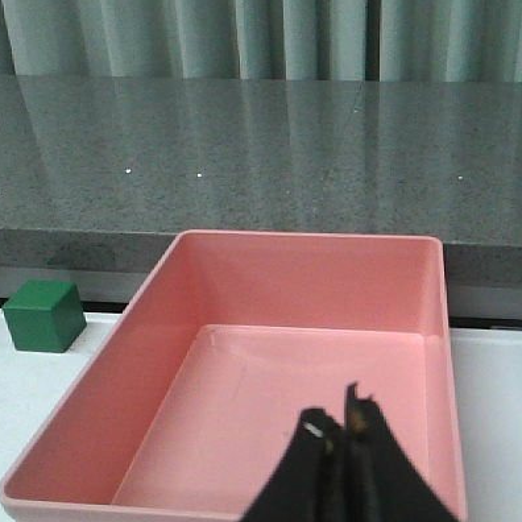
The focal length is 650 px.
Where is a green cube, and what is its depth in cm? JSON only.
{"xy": [45, 318], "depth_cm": 59.2}
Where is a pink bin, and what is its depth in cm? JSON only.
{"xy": [249, 328], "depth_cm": 63.2}
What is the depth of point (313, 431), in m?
0.101
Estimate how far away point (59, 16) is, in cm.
119.2
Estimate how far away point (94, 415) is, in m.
0.427
